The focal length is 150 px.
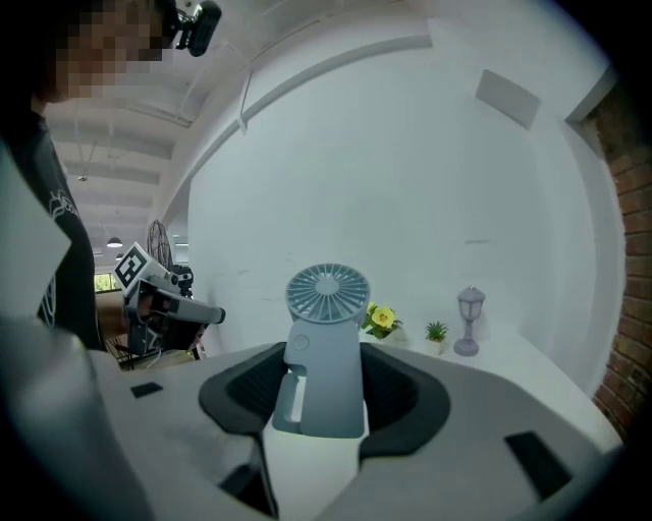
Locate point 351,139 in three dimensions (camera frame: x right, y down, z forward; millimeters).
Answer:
(96, -467, 489)

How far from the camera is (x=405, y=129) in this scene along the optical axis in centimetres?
40.3

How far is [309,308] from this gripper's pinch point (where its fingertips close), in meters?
0.020

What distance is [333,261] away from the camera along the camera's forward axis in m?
0.550

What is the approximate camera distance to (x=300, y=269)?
61.4 centimetres

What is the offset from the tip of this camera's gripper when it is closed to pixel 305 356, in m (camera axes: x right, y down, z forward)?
(-0.007, 0.007, -0.017)

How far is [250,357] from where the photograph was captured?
3.12 inches

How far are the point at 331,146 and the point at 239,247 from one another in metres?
0.683

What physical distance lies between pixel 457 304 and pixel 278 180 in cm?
84.4

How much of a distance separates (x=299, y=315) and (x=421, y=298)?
449mm

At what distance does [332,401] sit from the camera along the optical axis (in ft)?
0.237

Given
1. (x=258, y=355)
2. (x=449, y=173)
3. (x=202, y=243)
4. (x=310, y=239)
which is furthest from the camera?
(x=202, y=243)

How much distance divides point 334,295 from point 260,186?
0.796m

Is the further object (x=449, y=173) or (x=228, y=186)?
(x=228, y=186)

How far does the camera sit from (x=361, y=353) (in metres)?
0.096

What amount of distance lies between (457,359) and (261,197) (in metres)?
0.976

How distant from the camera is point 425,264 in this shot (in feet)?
1.366

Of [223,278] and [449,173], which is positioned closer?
[449,173]

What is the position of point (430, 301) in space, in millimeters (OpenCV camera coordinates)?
(316, 119, 411)

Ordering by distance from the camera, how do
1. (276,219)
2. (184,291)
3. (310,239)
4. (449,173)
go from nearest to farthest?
(449,173) → (310,239) → (276,219) → (184,291)

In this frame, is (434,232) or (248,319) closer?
(434,232)

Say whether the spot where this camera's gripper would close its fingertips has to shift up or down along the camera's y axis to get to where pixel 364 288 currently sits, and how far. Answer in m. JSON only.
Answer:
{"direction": "up", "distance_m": 0.033}

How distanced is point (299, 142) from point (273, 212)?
0.343 metres

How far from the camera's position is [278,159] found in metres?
0.646

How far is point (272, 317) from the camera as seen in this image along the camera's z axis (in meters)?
0.701

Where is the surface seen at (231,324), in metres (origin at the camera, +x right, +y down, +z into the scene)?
(-0.622, 0.403, 0.881)

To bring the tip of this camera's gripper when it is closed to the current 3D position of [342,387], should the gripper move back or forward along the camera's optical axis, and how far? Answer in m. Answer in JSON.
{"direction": "back", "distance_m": 0.028}
